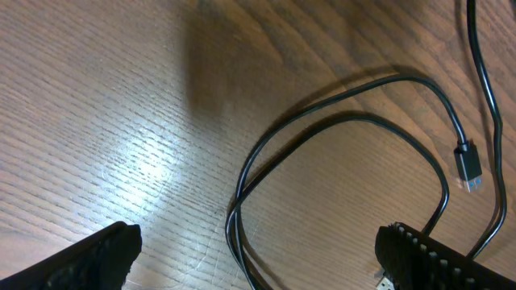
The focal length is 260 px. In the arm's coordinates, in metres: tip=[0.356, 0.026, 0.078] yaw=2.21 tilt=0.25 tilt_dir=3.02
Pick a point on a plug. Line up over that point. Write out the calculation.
Plug: pixel (464, 152)
Going straight down, the gripper lands at: (236, 159)
Offset right in the image ≈ 0.176 m
Offset up in the image ≈ 0.000 m
Image right, in the arm's axes = (cos(yaw), sin(yaw)) = (cos(2.21), sin(2.21)) = (-0.597, 0.803)
Image up, in the arm's axes = (-sin(yaw), cos(yaw)) = (-0.803, -0.597)
Move = offset right * image right + offset up * image up = 0.176 * (-0.597, 0.803) + 0.000 * (-0.803, -0.597) = (-0.105, 0.141) m
Target = tip + move = (0.356, 0.026) + (-0.105, 0.141) = (0.251, 0.167) m
Length of the move = sqrt((-0.105)^2 + 0.141^2) = 0.176 m
Lined up to begin with (within 0.02 m)? 0.176 >= 0.02, so no
